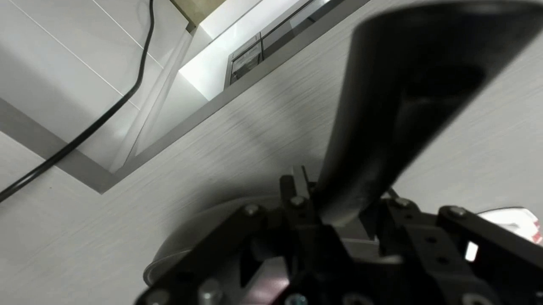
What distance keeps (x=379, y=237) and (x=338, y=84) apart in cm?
18.9

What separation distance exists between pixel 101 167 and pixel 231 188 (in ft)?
0.56

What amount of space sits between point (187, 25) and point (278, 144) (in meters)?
0.89

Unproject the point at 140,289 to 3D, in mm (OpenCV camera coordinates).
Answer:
(-208, 219, 498)

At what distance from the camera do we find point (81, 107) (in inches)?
18.25

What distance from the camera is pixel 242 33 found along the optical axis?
677 millimetres

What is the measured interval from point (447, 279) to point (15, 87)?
49.4 centimetres

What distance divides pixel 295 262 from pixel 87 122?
45.4cm

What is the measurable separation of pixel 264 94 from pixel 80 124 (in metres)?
0.30

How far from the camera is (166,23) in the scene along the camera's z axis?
2.955ft

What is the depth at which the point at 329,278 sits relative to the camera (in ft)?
0.26

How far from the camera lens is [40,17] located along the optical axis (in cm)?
49.0

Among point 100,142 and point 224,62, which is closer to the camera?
point 100,142

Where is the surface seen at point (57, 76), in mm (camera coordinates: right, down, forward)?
(-313, -111, 458)

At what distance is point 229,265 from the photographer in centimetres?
9.4

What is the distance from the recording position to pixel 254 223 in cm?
11.2

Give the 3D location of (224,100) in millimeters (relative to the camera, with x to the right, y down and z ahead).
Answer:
(-48, -53, 316)

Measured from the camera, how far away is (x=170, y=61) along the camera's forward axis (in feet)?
2.60

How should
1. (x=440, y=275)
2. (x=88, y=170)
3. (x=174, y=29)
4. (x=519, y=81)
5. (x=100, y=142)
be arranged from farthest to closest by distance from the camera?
(x=174, y=29)
(x=100, y=142)
(x=88, y=170)
(x=519, y=81)
(x=440, y=275)

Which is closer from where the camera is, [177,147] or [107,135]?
[177,147]

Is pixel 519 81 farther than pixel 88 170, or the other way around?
pixel 88 170

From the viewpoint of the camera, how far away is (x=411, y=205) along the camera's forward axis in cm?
12.7

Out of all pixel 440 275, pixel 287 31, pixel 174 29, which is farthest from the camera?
pixel 174 29
